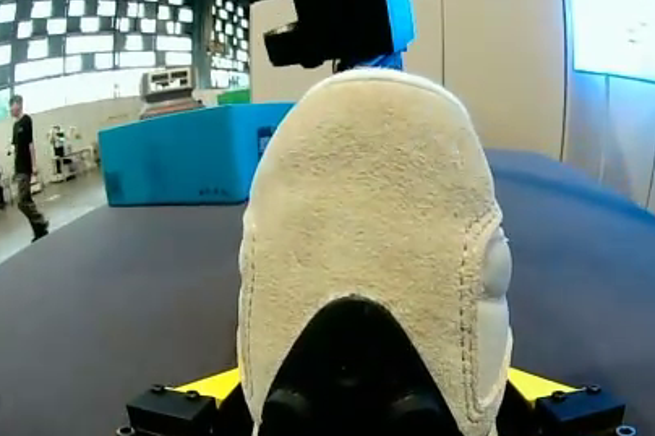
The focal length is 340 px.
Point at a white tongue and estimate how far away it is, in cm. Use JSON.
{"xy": [372, 205], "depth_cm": 8.3}
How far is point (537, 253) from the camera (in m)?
0.296
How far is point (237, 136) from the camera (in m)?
0.431
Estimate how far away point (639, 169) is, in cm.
184.3
